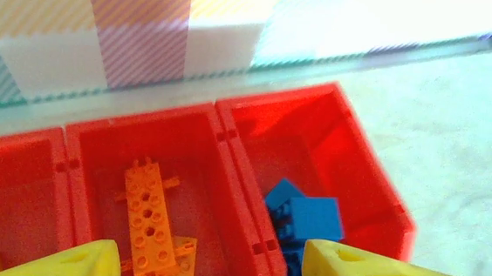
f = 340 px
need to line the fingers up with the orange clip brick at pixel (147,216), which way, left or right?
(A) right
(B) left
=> (B)
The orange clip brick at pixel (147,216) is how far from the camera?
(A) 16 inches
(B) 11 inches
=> (B)
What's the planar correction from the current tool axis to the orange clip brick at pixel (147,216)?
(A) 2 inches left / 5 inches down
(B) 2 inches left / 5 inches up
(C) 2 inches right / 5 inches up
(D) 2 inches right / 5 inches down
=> (A)
